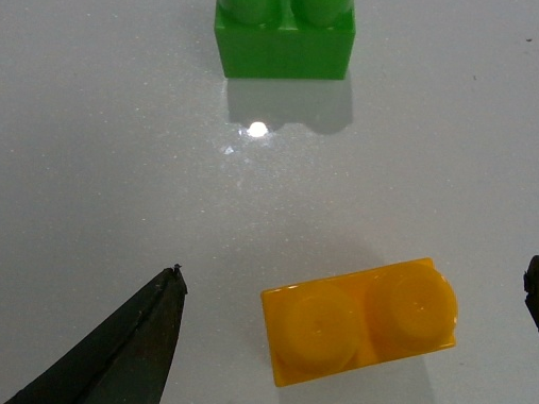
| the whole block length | 6cm |
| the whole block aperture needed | 3cm |
